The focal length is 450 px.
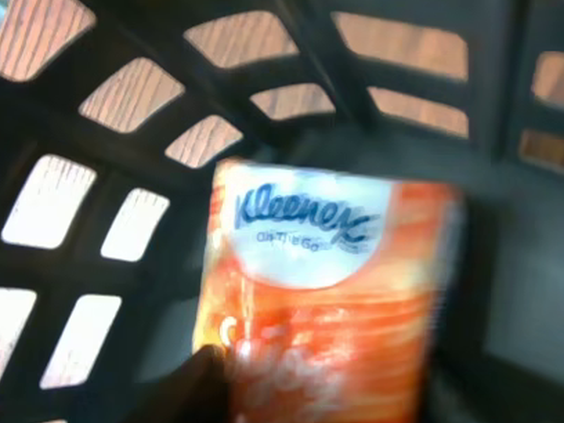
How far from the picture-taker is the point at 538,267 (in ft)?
0.313

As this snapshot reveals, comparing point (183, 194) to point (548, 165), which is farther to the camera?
point (183, 194)

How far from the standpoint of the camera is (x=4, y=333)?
0.199 metres

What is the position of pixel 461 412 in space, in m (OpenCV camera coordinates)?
(0.027, 0.030, 0.065)

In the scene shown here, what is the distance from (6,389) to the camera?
0.340ft

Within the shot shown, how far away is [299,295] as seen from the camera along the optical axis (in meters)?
0.083

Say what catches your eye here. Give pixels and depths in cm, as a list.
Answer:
- Kleenex pack (321, 324): 8.1 cm

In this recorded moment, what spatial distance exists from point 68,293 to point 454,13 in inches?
3.83

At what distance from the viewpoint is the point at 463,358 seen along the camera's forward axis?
99 mm

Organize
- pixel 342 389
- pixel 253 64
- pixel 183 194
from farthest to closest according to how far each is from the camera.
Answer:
pixel 183 194
pixel 253 64
pixel 342 389

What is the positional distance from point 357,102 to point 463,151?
1.12 inches

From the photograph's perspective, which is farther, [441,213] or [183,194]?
[183,194]

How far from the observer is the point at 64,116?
0.088 metres

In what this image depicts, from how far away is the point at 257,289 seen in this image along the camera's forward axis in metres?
0.084

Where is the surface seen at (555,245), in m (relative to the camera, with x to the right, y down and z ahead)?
(0.061, 0.008, 0.095)

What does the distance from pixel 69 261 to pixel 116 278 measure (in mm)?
14

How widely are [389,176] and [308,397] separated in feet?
0.191

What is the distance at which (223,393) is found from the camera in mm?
84
